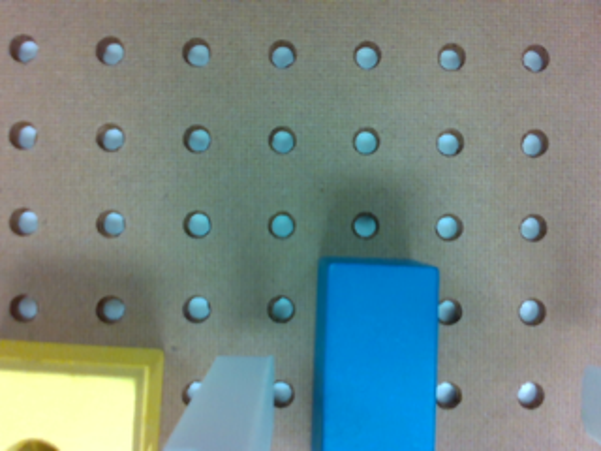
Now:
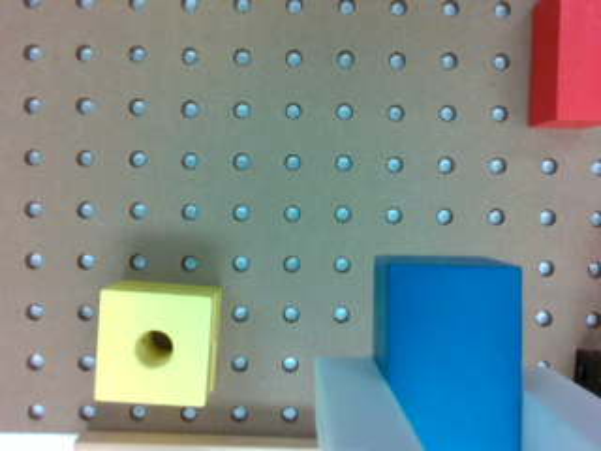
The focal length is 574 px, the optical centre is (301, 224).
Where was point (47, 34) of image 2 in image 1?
out of view
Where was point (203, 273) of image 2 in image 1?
[134, 326]
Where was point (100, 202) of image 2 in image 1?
out of view
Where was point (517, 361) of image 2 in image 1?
out of view
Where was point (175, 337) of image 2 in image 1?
[71, 449]
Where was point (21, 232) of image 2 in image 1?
out of view
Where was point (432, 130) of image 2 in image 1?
[512, 86]
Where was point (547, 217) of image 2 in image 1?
out of view
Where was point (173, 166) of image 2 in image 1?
[82, 147]
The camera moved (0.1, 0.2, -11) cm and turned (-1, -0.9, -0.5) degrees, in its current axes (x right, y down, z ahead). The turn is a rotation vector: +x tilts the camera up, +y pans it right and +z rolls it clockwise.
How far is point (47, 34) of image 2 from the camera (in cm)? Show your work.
Same point in image 1: out of view, so can't triangulate
Estimated depth: about 27.6 cm
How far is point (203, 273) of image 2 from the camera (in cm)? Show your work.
Same point in image 1: (134, 326)
Lens distortion: small
With the camera's turn undone = (134, 326) rotated by (1, 0.9, 0.5) degrees = (143, 314)
Parallax in x = 143 - 203 = -60 px
Pixels from centre = 143 - 301 = -158 px
Depth = (focal length * move right - pixels from centre * move ahead) / parallax = (574 * 0.1 - (-158) * (-11)) / (-60) = (57.4 - 1738) / (-60) = -1680.6 / (-60) = 28.0 cm
